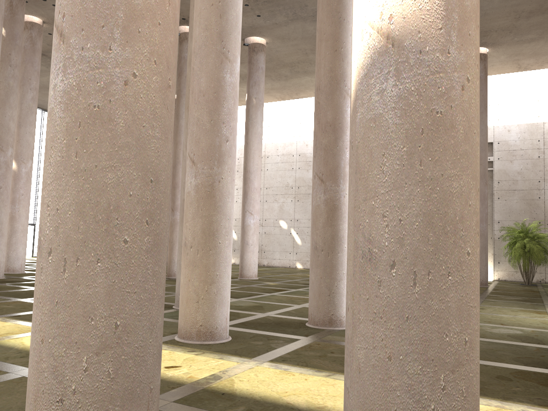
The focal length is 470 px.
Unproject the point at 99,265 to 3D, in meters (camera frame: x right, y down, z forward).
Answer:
(-1.00, 0.34, 2.73)

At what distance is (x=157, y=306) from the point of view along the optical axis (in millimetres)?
2992

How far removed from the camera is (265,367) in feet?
19.2

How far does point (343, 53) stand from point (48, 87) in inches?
988

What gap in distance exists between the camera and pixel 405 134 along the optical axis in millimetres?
2686

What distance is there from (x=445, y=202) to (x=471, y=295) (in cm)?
55

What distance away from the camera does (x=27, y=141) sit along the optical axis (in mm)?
19226

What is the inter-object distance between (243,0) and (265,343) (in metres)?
14.3

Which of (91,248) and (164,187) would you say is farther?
(164,187)

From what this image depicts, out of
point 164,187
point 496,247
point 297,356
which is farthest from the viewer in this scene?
point 496,247

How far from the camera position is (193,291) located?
7213 mm

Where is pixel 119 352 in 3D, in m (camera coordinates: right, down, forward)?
(-0.89, 0.85, 2.75)

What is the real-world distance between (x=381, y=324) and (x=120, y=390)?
1.54 metres

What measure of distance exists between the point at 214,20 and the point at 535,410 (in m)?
6.71

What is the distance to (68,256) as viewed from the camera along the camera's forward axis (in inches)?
107

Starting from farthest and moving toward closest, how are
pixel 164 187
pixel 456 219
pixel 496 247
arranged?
1. pixel 496 247
2. pixel 164 187
3. pixel 456 219

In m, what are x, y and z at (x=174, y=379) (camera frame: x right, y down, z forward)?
(-1.10, 1.92, 5.25)

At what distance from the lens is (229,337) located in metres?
7.50

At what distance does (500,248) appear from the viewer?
24.8 m

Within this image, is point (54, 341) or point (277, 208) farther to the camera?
point (277, 208)

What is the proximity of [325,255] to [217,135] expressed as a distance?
3.11m

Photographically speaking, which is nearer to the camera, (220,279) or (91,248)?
(91,248)

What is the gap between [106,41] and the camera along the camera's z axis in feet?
9.27
